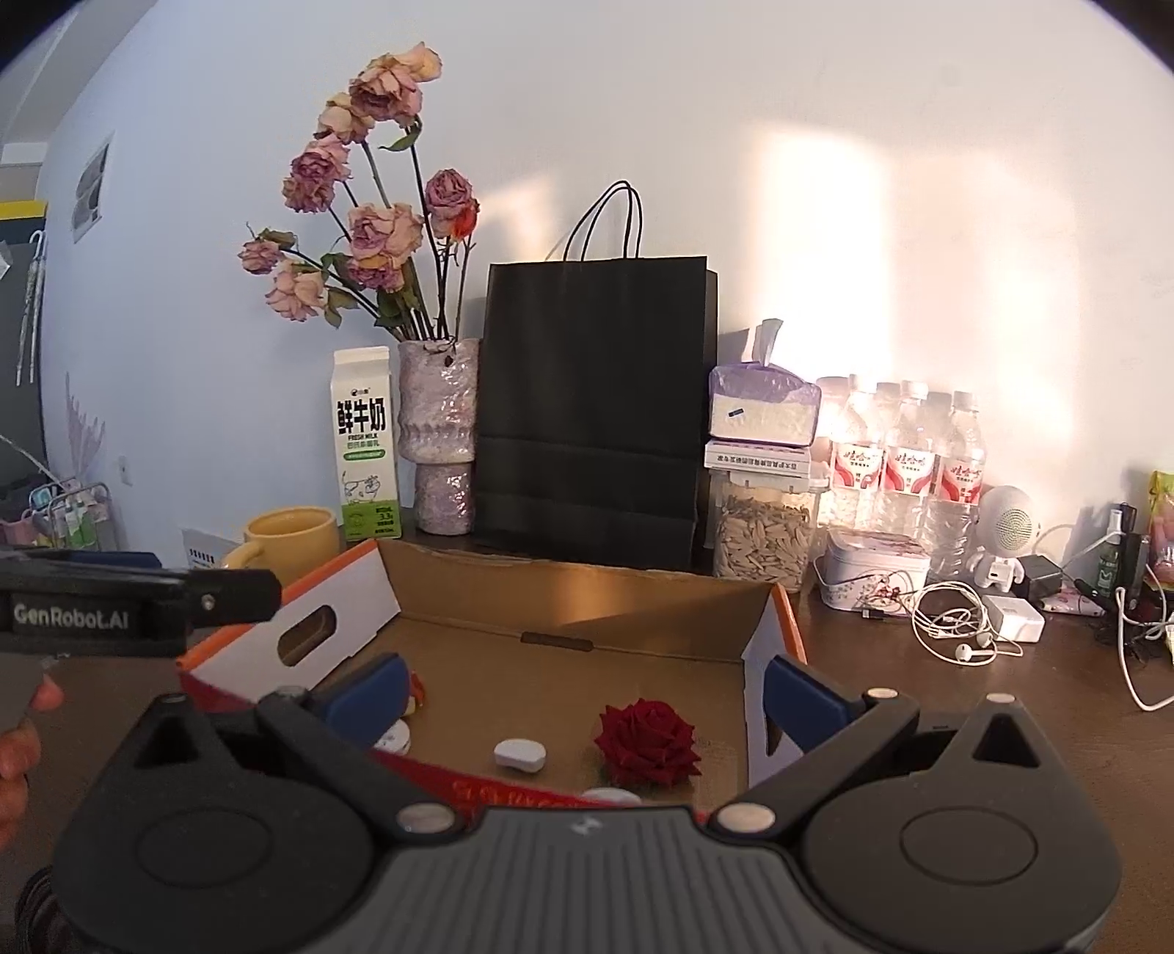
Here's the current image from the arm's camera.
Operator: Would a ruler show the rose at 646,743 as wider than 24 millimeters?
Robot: yes
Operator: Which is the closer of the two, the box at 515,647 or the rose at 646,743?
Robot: the rose
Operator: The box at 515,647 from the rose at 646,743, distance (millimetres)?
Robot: about 170 millimeters
